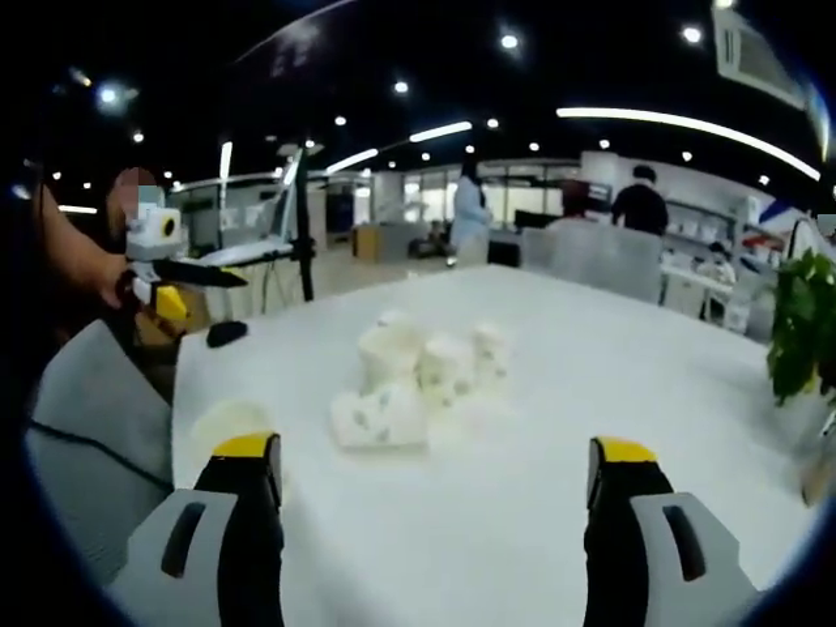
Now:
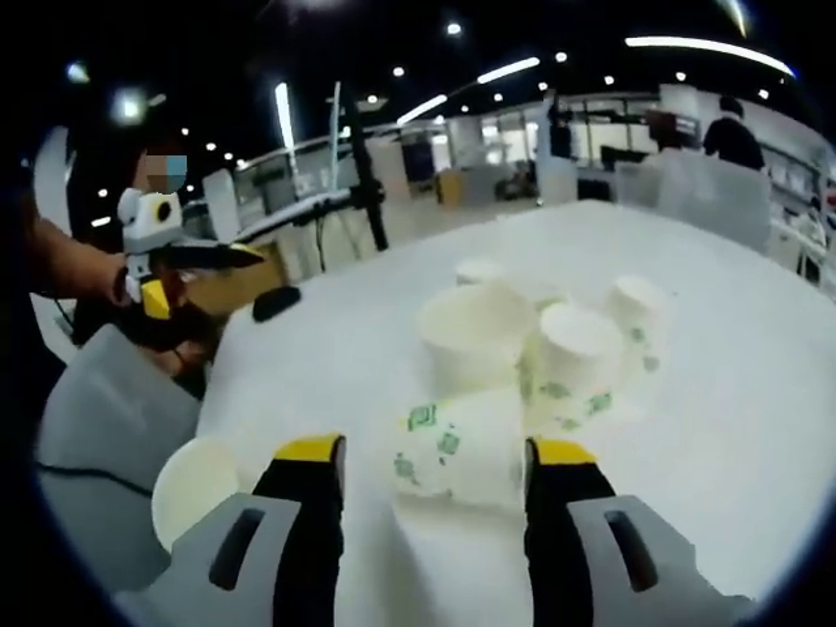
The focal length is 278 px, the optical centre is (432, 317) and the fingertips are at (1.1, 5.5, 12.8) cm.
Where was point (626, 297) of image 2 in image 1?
[481, 332]
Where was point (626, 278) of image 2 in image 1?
[495, 323]
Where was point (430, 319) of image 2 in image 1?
[368, 343]
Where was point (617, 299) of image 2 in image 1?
[475, 334]
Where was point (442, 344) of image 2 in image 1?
[374, 352]
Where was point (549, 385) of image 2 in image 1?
[430, 378]
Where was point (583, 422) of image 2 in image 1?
[453, 401]
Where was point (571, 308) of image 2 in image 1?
[445, 337]
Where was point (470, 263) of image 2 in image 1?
[391, 314]
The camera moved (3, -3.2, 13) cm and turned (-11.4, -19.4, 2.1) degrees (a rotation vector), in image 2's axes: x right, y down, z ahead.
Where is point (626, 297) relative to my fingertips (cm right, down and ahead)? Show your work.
Same point in image 1: (481, 332)
Lens distortion: too large to triangulate
Depth ≈ 15.0 cm
Right of the camera ≈ 12.8 cm
Down from the camera ≈ -1.3 cm
Offset = (right, down, depth) − fingertips = (12.8, -1.3, 15.0) − (1.1, 5.5, 12.8) = (11.7, -6.8, 2.2) cm
Between the fingers? no
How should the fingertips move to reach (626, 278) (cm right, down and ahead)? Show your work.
Same point in image 1: (495, 323)
Lens distortion: too large to triangulate
Depth ≈ 16.5 cm
Right of the camera ≈ 14.1 cm
Down from the camera ≈ -2.8 cm
Offset = (right, down, depth) − fingertips = (14.1, -2.8, 16.5) − (1.1, 5.5, 12.8) = (13.0, -8.3, 3.7) cm
Between the fingers? no
